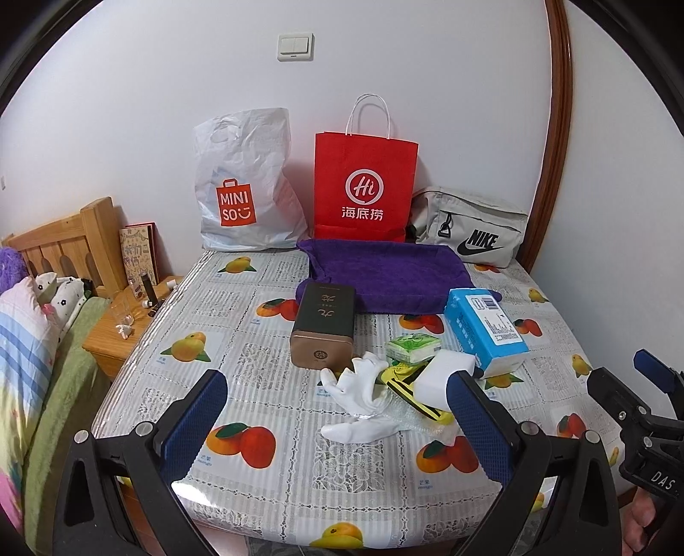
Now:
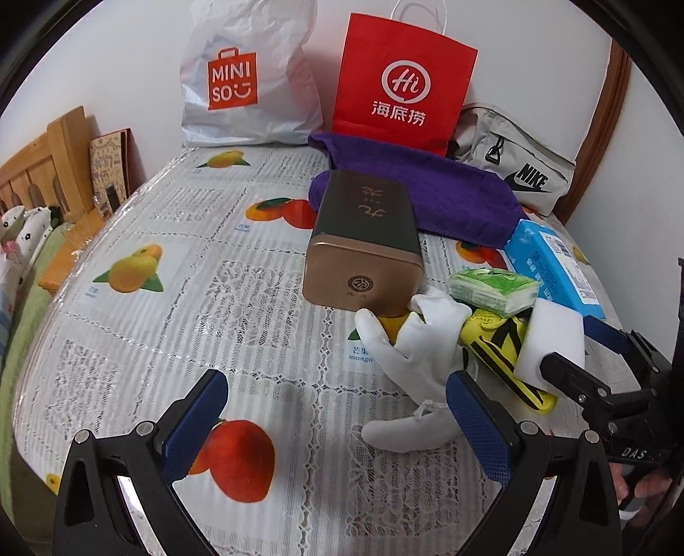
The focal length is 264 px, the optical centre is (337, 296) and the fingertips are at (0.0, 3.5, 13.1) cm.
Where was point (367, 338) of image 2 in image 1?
[324, 383]
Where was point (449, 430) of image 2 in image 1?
[372, 432]
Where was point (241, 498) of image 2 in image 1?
[257, 466]
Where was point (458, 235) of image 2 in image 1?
[400, 311]
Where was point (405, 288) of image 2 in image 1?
[346, 355]
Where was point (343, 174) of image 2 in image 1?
[313, 285]
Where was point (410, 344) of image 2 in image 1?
[344, 385]
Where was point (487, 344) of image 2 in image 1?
[397, 382]
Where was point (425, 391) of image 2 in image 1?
[356, 410]
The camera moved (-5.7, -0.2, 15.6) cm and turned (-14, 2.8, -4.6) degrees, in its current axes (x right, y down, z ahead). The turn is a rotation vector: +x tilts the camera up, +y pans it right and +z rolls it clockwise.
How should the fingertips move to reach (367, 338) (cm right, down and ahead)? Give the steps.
Same point in image 1: (324, 383)
Lens distortion: small
With the camera's turn undone = (324, 383) rotated by (14, -2.8, 4.6) degrees = (308, 314)
Shift in x = 308 - 367 = -59 px
Pixels from centre = 308 - 337 = -29 px
Depth = (focal length * move right - pixels from centre * move ahead) / shift = (264 * (-5.7) - (-29) * 15.6) / (-59) = (-1504.8 - (-452.4)) / (-59) = -1052.4 / (-59) = 17.8 cm
Right of the camera = (x - centre x) * depth / focal length = (367 - 337) * 17.8 / 264 = 2.0 cm
Down from the camera = (y - centre y) * depth / focal length = (338 - 296) * 17.8 / 264 = 2.8 cm
From the fingertips = (right, down, depth) - fingertips = (2.0, 2.8, 17.8) - (0.0, 3.5, 13.1) = (2.0, -0.7, 4.7) cm
Between the fingers? no
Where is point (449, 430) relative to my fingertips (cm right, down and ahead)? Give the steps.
Same point in image 1: (372, 432)
Lens distortion: too large to triangulate
Depth by eye ~ 14.3 cm
Right of the camera ~ 7.2 cm
Down from the camera ~ 8.6 cm
From the fingertips = (right, down, depth) - fingertips = (7.2, 8.6, 14.3) - (0.0, 3.5, 13.1) = (7.2, 5.1, 1.2) cm
Between the fingers? no
